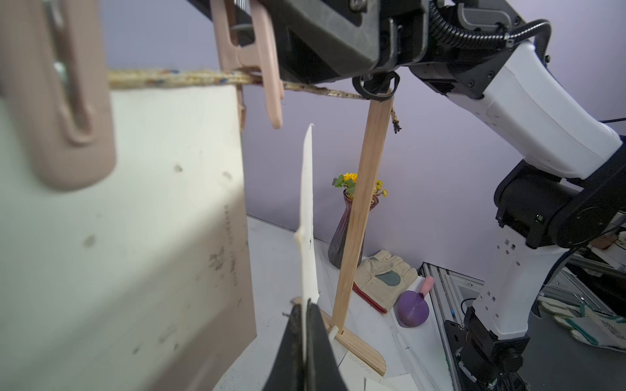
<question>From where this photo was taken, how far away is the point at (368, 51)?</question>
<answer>Around 4.2 inches.</answer>
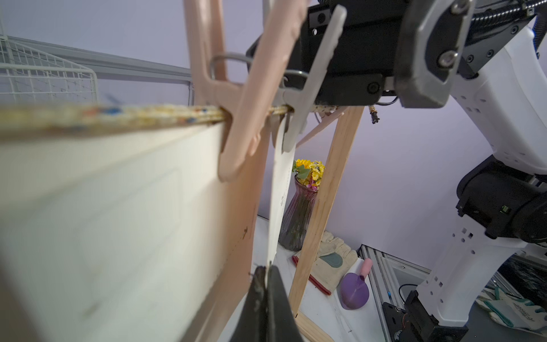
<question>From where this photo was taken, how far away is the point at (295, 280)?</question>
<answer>Around 15.5 inches.</answer>
